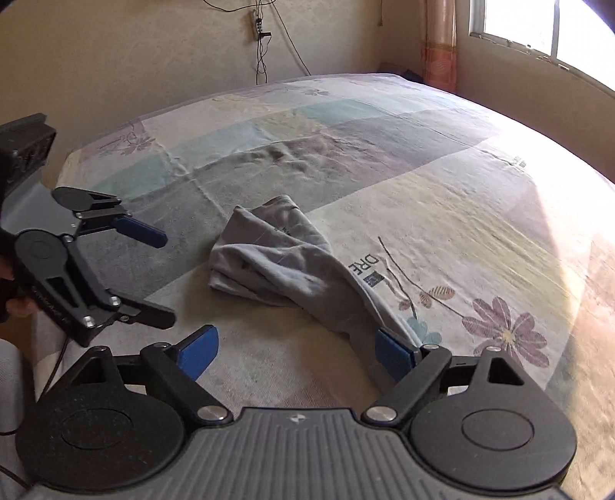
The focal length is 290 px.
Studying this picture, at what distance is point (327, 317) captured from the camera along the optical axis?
0.245 meters

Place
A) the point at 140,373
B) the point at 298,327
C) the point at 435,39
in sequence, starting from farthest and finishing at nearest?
the point at 435,39
the point at 298,327
the point at 140,373

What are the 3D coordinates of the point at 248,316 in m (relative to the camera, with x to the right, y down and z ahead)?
(-0.045, 0.047, 0.254)

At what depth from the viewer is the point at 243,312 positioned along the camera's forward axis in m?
0.256

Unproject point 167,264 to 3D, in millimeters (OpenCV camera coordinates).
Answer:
(-150, 0, 303)

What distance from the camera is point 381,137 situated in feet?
1.750

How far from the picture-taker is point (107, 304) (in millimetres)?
141

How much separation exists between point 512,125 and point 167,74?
1652 mm

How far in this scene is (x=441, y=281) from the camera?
277 mm

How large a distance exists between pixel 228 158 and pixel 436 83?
2.116 meters

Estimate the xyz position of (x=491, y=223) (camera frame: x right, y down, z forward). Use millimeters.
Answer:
(274, -59, 338)

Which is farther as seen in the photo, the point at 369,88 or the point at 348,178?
the point at 369,88

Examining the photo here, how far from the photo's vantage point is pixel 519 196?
0.389m

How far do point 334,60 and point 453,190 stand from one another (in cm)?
190.1

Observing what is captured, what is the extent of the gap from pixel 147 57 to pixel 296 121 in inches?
45.47

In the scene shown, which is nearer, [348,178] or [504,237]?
[504,237]

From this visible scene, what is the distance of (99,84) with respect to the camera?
0.964 m

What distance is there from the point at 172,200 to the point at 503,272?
1.517 ft

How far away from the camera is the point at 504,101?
4.742ft

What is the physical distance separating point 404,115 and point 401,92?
0.402m

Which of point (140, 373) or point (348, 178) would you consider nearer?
point (140, 373)

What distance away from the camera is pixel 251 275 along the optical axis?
0.847 feet

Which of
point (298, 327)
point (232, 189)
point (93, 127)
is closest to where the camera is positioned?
point (298, 327)
